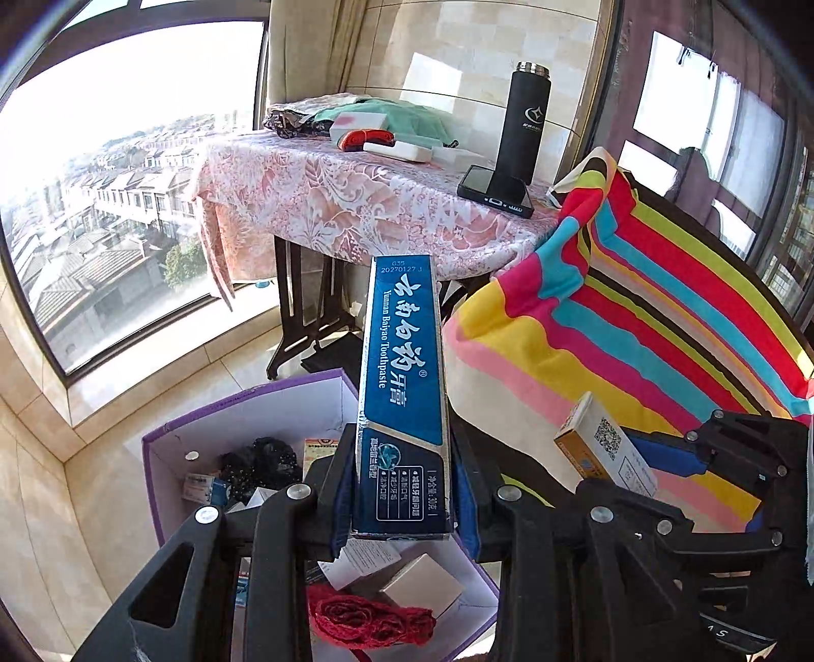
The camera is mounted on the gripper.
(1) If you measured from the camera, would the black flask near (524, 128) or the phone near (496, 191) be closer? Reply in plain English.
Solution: For the black flask near (524, 128) versus the phone near (496, 191), closer to the camera is the phone.
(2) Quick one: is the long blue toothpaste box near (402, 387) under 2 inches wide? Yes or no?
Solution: Yes.
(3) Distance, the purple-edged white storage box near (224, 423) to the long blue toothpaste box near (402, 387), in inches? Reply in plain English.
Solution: The estimated distance from the long blue toothpaste box near (402, 387) to the purple-edged white storage box near (224, 423) is 11.1 inches.
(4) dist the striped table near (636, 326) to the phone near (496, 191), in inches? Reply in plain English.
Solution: The segment joining the striped table near (636, 326) and the phone near (496, 191) has a length of 9.1 inches.
